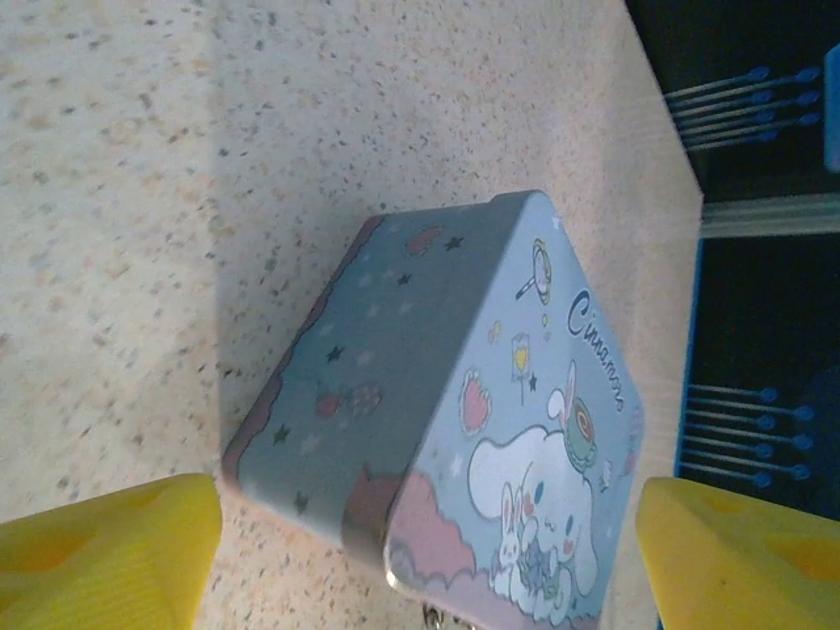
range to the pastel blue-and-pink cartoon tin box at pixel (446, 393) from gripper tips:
4.3 centimetres
